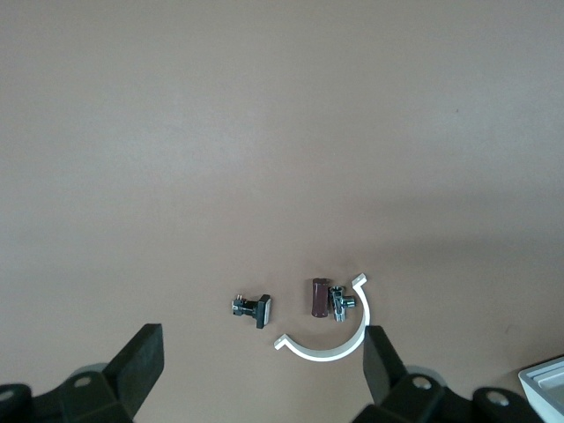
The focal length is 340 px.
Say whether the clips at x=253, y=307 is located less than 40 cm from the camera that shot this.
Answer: no
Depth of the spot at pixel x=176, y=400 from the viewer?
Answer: I'd estimate 63.6 cm.
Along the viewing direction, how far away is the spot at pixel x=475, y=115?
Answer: About 53.8 cm from the camera.
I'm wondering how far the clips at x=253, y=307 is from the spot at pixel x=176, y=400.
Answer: About 24.7 cm, straight-line.
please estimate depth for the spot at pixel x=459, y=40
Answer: Looks like 52.4 cm.
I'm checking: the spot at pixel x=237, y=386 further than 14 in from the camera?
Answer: yes
